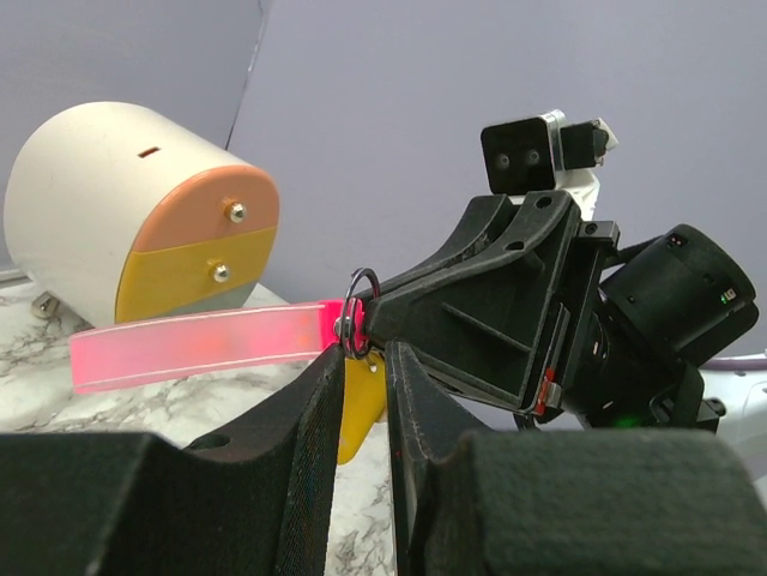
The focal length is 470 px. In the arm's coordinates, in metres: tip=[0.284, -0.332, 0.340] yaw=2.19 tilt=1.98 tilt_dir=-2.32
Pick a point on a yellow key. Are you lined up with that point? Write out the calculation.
Yellow key: at (358, 406)
Spot straight below the gripper: (359, 365)
Error right in the image ≈ 0.006 m
Error up in the image ≈ 0.002 m
Image right, in the arm's axes = (cos(yaw), sin(yaw)) = (cos(2.19), sin(2.19)) = (-0.580, 0.814)
Image up, in the arm's axes = (-sin(yaw), cos(yaw)) = (-0.814, -0.580)
Move = error right × image right + error up × image up = 0.006 × (-0.580, 0.814) + 0.002 × (-0.814, -0.580) = (-0.005, 0.004) m
Target = tip + move = (0.284, -0.332) + (-0.005, 0.004) = (0.279, -0.328) m
Length of the move = √((-0.005)² + 0.004²) = 0.006 m
Lined up (within 0.02 m)? 0.006 < 0.02, so yes
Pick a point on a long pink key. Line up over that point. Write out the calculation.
Long pink key: at (198, 347)
Spot straight below the gripper: (359, 365)
Error right in the image ≈ -0.047 m
Error up in the image ≈ -0.011 m, ignoring height (the point only appears above the landing spot because of the viewpoint)
Image right, in the arm's axes = (cos(yaw), sin(yaw)) = (cos(2.19), sin(2.19)) = (-0.580, 0.814)
Image up, in the arm's axes = (-sin(yaw), cos(yaw)) = (-0.814, -0.580)
Move = error right × image right + error up × image up = -0.047 × (-0.580, 0.814) + (-0.011) × (-0.814, -0.580) = (0.036, -0.032) m
Target = tip + move = (0.284, -0.332) + (0.036, -0.032) = (0.320, -0.364) m
Length of the move = √(0.036² + (-0.032)²) = 0.048 m
Lined up before the move (within 0.02 m)? 0.048 ≥ 0.02, so no
